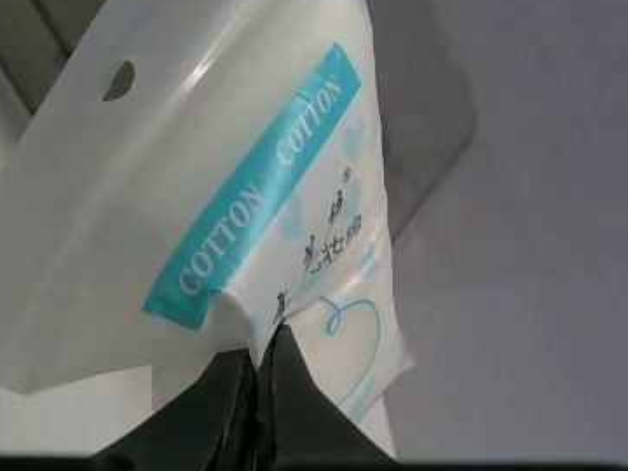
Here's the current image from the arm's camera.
Input: Please report the distance between the lens and pixel [419, 302]. I need it in millimeters.
Output: 580 millimeters from the camera.
Input: What's the camera depth reading for the white-and-blue cotton packet at [206, 185], in millimeters?
Output: Its depth is about 123 millimeters.
Input: Of the two, pixel [136, 131] and pixel [463, 417], which one is farther back?
Output: Farther: pixel [463, 417]
Input: Could you tell me how far apart the white-and-blue cotton packet at [206, 185] and pixel [136, 131] really are, in millimeters?
Output: Around 15 millimeters, point to point.
Input: Tell me the distance from the camera to pixel [232, 430]. I need it in millimeters.
Output: Roughly 89 millimeters from the viewpoint.
Input: So which is further, pixel [128, 96] or pixel [553, 438]?
Output: Pixel [553, 438], I'd say.
Input: Along the viewing direction, how far away is pixel [595, 245], in millimeters?
Output: The depth is 489 millimeters.
